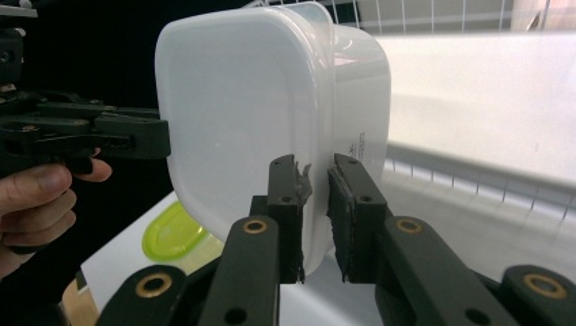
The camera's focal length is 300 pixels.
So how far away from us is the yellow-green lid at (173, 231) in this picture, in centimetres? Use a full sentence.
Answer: From the viewpoint of this photo, the yellow-green lid at (173, 231) is 46.6 centimetres away.
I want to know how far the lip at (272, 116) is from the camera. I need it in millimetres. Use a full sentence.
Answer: The z-distance from the camera to the lip at (272, 116) is 129 millimetres.
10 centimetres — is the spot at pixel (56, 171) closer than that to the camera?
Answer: no
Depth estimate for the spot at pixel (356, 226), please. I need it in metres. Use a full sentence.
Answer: The range from the camera to the spot at pixel (356, 226) is 0.076 metres.
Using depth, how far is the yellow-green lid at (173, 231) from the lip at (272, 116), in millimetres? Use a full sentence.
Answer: The segment joining the yellow-green lid at (173, 231) and the lip at (272, 116) has a length of 400 millimetres.
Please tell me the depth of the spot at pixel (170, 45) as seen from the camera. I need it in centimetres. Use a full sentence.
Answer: The z-distance from the camera to the spot at pixel (170, 45) is 17.4 centimetres.
